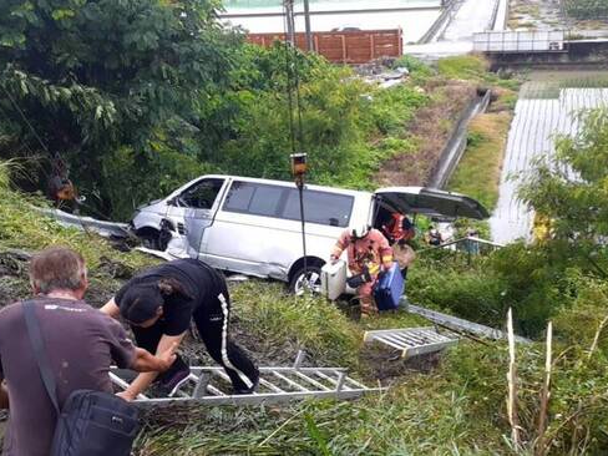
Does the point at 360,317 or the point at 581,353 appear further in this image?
the point at 360,317

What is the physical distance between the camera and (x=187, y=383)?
5.19 m

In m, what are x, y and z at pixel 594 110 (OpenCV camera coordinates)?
(3.66, -1.48, 10.13)

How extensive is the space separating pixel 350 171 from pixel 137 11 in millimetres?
7512

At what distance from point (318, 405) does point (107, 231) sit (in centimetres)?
665

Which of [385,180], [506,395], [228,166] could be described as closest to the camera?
[506,395]

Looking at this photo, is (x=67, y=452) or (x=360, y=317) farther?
(x=360, y=317)

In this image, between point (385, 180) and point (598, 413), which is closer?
point (598, 413)

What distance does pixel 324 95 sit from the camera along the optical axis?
1615cm

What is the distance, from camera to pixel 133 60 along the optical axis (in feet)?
41.9

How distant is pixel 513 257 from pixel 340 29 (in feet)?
95.8

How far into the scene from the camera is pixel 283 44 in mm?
19050

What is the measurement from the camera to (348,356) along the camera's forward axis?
7414 mm

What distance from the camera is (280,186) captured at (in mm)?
10777

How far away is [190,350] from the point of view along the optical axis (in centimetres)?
609

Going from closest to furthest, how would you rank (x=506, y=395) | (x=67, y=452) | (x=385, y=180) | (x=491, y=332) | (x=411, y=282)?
1. (x=67, y=452)
2. (x=506, y=395)
3. (x=491, y=332)
4. (x=411, y=282)
5. (x=385, y=180)

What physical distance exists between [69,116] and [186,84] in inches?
76.3

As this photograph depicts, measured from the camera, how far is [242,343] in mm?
6875

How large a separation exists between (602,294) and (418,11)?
46.0m

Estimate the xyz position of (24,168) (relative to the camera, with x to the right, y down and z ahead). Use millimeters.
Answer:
(-4018, -851, 11781)

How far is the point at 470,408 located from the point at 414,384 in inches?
50.7

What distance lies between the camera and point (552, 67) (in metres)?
35.5

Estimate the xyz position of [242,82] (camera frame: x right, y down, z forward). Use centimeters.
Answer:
(-134, -316, 1773)
